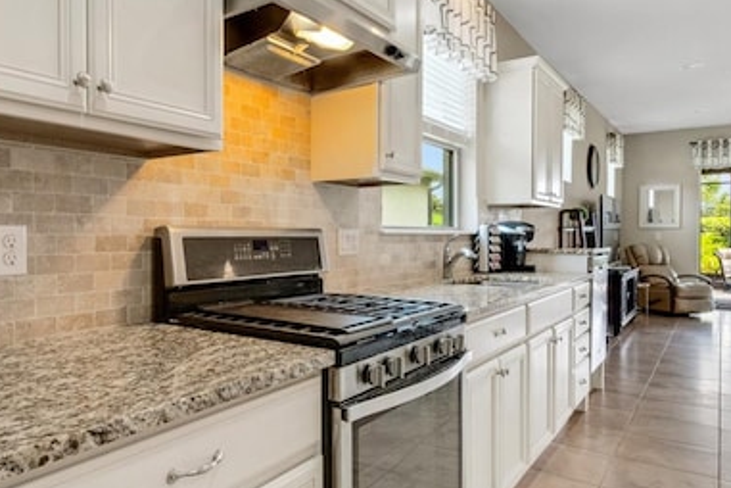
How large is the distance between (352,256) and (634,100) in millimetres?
6231

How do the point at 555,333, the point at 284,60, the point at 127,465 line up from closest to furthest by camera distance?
1. the point at 127,465
2. the point at 284,60
3. the point at 555,333

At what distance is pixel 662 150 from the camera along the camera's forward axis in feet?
32.2

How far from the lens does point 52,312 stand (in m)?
1.35

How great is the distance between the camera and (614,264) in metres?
7.90

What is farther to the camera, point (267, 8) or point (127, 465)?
point (267, 8)

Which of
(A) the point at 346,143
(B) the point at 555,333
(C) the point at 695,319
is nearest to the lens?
(A) the point at 346,143

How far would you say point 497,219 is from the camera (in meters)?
4.13

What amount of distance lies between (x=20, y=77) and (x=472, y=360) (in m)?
1.65

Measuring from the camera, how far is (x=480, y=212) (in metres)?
3.80

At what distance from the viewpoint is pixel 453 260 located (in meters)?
3.33

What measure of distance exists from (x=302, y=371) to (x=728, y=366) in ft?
16.9

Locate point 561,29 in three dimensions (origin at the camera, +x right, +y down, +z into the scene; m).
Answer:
(1.55, -1.72, 4.56)

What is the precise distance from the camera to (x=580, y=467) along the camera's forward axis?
296 centimetres

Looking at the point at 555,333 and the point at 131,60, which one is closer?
the point at 131,60

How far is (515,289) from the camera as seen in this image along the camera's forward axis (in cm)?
280

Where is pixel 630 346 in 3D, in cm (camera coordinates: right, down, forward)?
(258, 99, 594)

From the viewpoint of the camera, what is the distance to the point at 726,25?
4.60 metres

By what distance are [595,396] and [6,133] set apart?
4.06 metres

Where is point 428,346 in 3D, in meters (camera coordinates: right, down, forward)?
(0.17, 0.29, 1.67)

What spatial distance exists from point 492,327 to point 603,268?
2595 mm

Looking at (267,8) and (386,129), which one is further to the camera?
(386,129)

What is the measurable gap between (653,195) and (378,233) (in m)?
8.60
